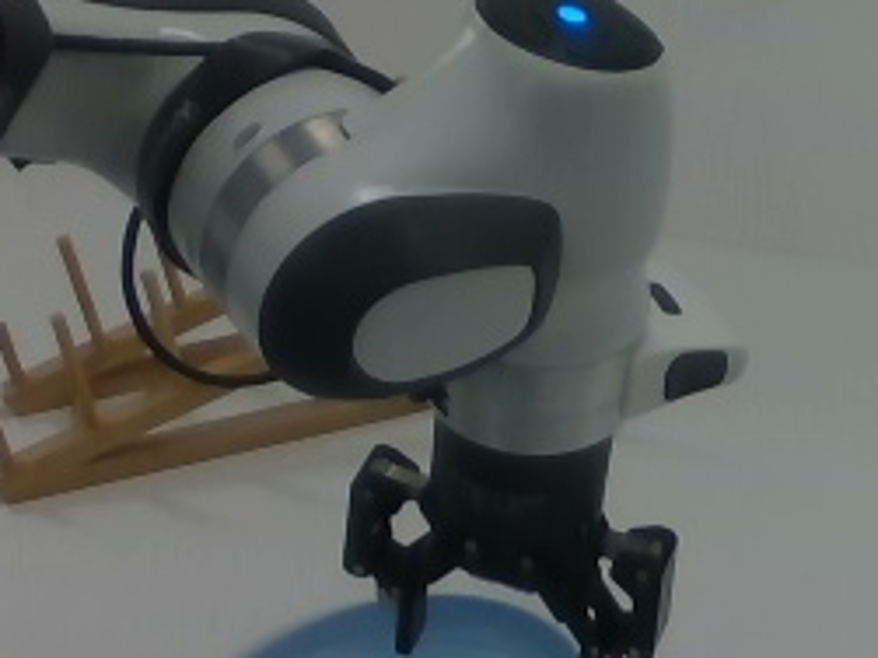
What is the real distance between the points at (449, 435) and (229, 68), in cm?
18.0
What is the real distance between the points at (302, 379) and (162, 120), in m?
0.109
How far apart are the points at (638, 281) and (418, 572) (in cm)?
19.2
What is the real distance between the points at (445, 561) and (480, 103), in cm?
26.1
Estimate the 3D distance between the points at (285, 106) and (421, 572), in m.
0.262
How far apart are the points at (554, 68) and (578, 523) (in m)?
0.228
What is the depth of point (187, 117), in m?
0.750
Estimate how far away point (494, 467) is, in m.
0.847
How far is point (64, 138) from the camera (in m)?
0.756
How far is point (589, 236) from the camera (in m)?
0.768
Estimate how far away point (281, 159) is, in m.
0.722
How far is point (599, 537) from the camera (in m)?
0.906
